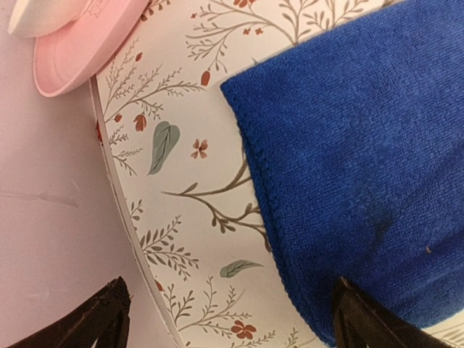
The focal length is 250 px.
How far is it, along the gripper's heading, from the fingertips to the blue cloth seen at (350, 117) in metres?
around 0.028 m
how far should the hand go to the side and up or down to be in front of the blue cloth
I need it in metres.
right 0.048 m and up 0.068 m
